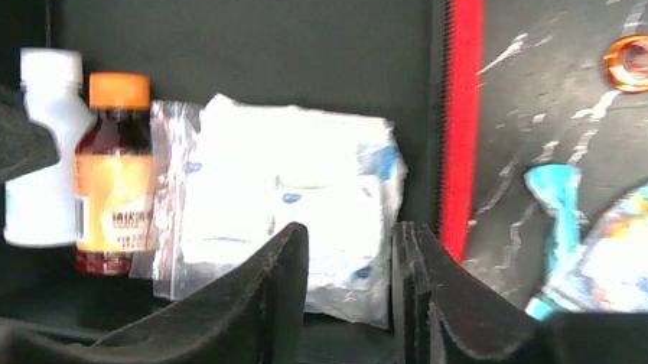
Hey, how wide's the orange cap @ column 111, row 90?
Answer: 18 millimeters or so.
Work out how long the orange cap @ column 111, row 90 is.
Answer: About 28 millimeters.
i need the depth for the white bottle
Answer: I'd say 286 millimeters.
Straight-line distance, the white bottle @ column 38, row 198 to the orange cap @ column 111, row 90?
Answer: Around 68 millimeters.
